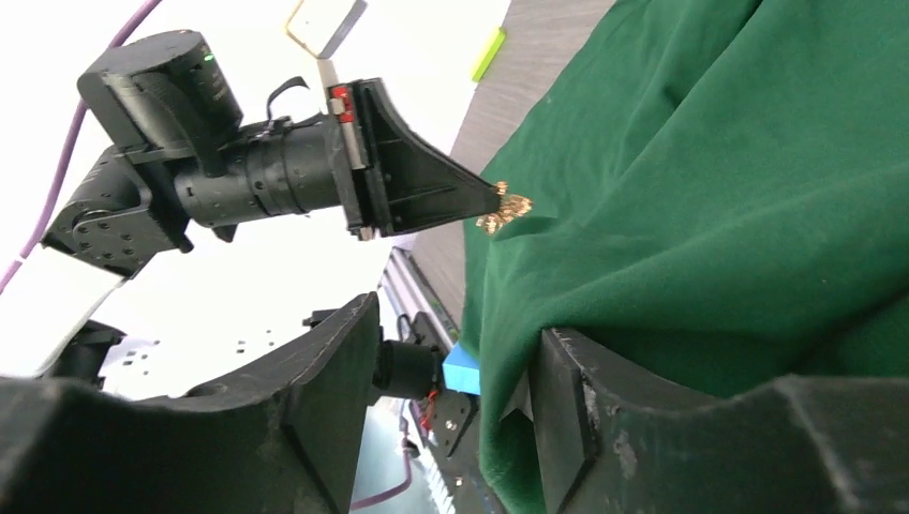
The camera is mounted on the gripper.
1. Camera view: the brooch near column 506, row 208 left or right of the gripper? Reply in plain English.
To bring the tool in line with the brooch near column 506, row 208, nudge it right.
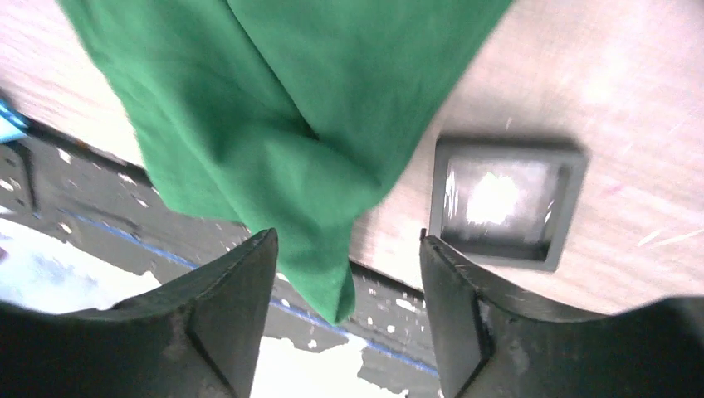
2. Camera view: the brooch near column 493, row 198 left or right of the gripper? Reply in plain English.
To bring the tool in line with the brooch near column 493, row 198, nudge it right.
